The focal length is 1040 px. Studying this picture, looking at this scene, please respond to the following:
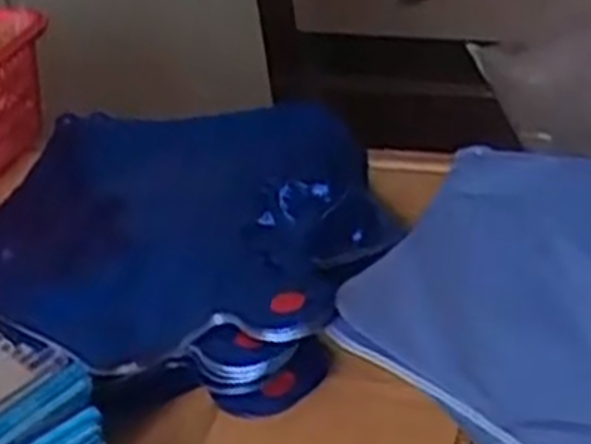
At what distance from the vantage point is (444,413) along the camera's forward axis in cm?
42.2

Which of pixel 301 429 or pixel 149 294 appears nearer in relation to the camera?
pixel 301 429

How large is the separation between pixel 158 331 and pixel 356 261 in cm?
9.9

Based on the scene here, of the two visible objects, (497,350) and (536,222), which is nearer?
(497,350)

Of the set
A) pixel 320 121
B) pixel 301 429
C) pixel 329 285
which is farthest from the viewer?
pixel 320 121

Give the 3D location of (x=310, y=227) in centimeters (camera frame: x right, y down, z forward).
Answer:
(0.8, 0.3, 51.4)

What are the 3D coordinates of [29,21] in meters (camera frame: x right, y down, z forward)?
(-0.168, -0.126, 0.661)

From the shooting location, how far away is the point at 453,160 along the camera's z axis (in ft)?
1.914

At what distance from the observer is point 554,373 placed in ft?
1.397

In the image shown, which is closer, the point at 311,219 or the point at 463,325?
the point at 463,325

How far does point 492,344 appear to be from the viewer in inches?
17.46

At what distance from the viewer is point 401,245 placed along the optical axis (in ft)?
1.675

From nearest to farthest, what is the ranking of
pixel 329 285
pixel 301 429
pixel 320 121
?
pixel 301 429 → pixel 329 285 → pixel 320 121

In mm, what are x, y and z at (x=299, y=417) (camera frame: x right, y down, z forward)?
(2, 80, 425)

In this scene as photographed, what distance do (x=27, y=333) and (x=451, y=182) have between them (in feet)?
0.778

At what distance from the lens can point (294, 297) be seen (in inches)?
18.04

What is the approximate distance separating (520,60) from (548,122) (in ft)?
0.596

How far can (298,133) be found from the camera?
604 millimetres

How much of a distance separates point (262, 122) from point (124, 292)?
0.150 m

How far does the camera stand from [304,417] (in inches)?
16.76

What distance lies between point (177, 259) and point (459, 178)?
0.161 m

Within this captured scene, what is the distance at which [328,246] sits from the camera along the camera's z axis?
1.645ft
